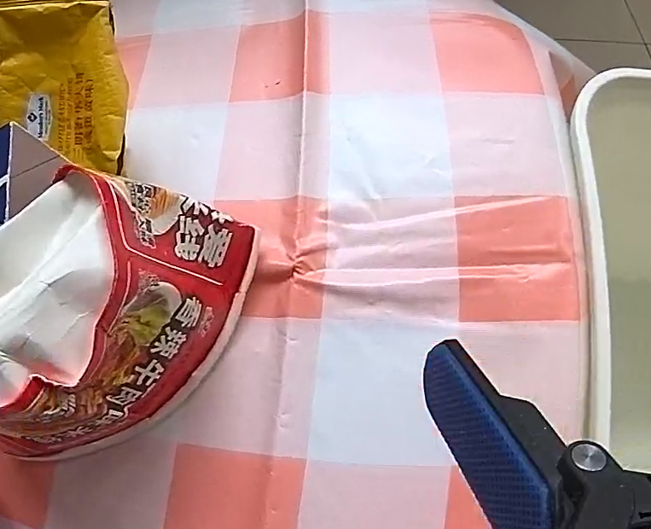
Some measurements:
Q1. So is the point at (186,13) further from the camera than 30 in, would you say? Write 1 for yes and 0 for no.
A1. 0

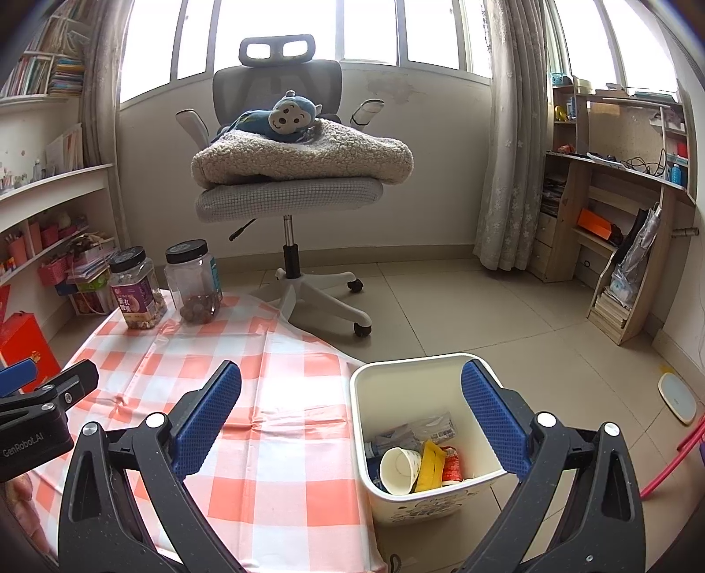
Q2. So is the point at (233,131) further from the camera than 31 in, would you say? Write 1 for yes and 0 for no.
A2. 0

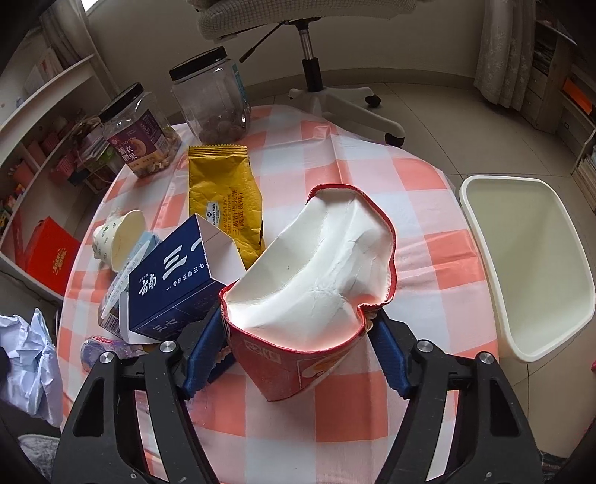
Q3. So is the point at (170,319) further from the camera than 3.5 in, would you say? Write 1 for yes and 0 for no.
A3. 1

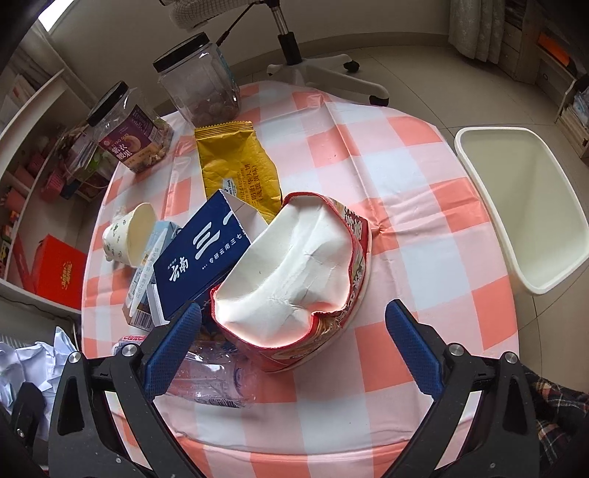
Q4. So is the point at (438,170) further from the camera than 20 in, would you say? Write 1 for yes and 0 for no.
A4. 0

